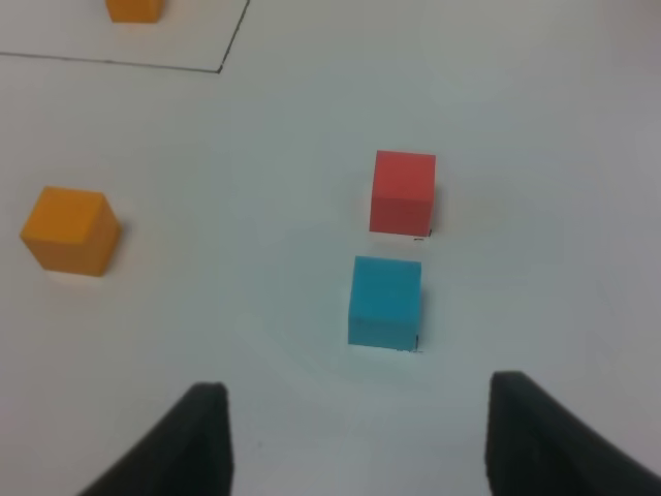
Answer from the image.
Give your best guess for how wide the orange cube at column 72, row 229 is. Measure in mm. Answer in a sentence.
The real width of the orange cube at column 72, row 229 is roughly 60 mm.
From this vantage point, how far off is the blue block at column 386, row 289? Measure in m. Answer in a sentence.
From where the picture was taken, the blue block at column 386, row 289 is about 0.373 m away.
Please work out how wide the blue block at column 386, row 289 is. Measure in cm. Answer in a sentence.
To grasp the blue block at column 386, row 289, the gripper must open about 4.2 cm.
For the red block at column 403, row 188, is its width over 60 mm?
No
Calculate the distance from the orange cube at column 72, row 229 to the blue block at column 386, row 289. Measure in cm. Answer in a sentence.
The estimated distance from the blue block at column 386, row 289 to the orange cube at column 72, row 229 is 19.9 cm.
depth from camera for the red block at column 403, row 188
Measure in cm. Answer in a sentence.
Seen from the camera, the red block at column 403, row 188 lies at a depth of 41.3 cm.
